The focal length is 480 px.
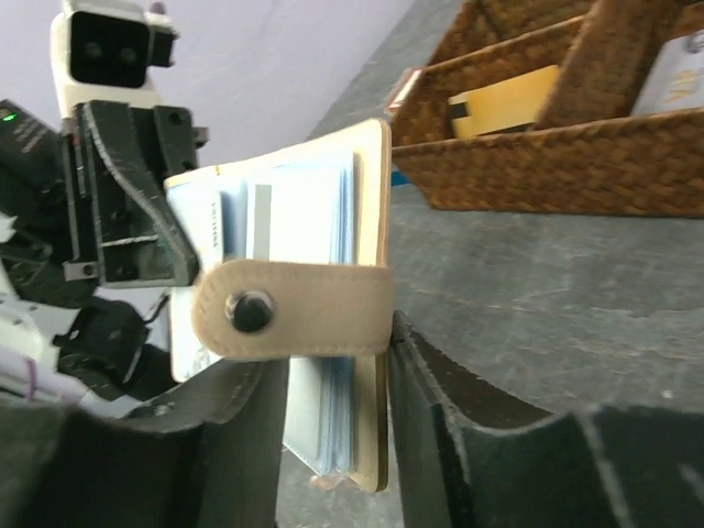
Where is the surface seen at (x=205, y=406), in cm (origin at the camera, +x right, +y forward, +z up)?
(-2.4, 7.6, -2.3)

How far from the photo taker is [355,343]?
107 millimetres

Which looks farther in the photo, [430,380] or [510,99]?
[510,99]

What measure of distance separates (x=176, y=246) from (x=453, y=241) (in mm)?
238

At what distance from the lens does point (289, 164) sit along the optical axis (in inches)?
6.01

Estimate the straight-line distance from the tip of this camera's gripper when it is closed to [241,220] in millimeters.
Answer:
55

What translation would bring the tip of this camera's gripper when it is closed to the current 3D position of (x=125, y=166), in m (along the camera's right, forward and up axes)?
(-0.107, 0.082, 0.065)

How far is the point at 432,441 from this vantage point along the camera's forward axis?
0.076 m

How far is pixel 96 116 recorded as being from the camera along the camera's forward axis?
23.9 cm

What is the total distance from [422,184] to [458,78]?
9.5 cm

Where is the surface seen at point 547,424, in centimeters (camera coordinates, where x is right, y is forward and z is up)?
(1.7, 4.2, -1.4)

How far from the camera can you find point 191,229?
20.9cm

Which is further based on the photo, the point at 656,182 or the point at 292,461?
the point at 292,461

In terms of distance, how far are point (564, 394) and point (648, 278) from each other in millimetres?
78

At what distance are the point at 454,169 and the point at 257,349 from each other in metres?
0.285

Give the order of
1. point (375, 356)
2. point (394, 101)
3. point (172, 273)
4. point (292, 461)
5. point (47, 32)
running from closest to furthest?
point (375, 356)
point (172, 273)
point (292, 461)
point (394, 101)
point (47, 32)

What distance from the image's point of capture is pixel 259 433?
9.3 cm

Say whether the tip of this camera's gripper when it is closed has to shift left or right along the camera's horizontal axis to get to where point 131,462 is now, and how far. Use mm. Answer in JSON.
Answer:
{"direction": "left", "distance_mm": 17}

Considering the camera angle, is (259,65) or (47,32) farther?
(259,65)

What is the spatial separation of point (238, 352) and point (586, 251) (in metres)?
0.265

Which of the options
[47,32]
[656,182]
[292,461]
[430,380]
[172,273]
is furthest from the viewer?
[47,32]

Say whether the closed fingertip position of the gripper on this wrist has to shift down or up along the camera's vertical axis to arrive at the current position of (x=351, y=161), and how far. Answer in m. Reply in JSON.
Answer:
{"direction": "up", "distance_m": 0.045}

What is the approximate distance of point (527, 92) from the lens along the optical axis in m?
0.358

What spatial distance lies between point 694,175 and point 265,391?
241 mm

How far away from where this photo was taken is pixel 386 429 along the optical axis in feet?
0.411

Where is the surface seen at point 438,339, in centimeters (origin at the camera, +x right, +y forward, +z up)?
(6.1, 33.9, -5.4)

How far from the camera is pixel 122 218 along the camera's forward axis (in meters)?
0.243
